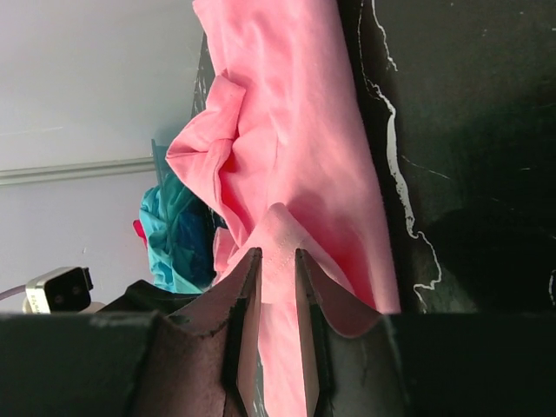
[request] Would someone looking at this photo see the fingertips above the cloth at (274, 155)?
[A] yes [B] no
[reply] [B] no
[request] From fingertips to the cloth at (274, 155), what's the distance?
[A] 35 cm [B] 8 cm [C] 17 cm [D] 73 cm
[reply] [B] 8 cm
